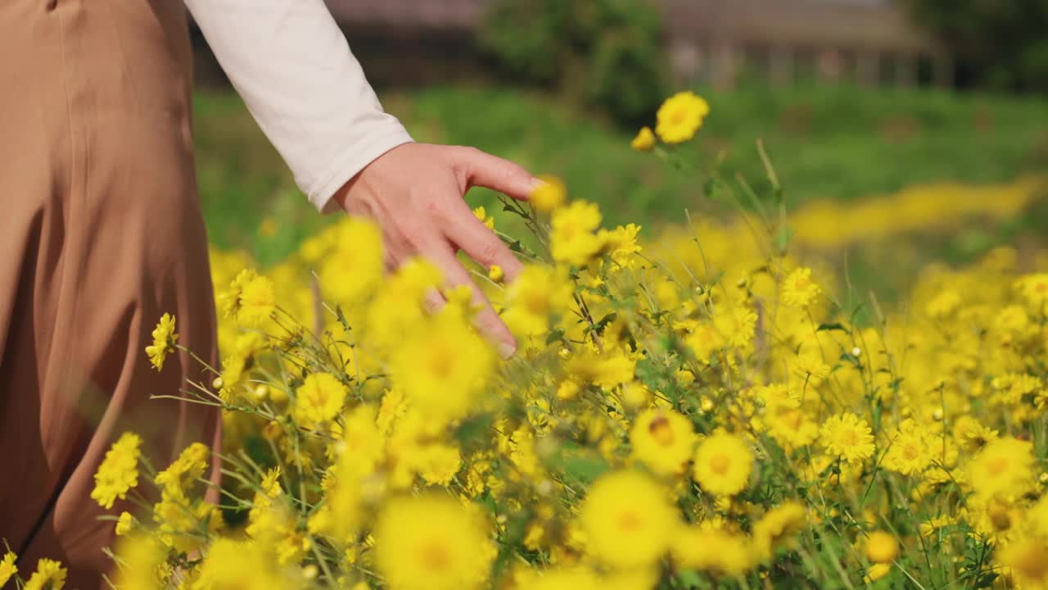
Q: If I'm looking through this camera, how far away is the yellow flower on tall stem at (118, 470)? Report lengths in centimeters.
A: 90.9 centimeters
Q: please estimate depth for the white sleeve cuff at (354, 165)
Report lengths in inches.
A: 39.6 inches
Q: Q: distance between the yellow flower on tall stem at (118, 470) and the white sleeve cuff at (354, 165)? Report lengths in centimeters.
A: 26.3 centimeters
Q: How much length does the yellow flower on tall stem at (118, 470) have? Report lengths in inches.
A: 2.0 inches
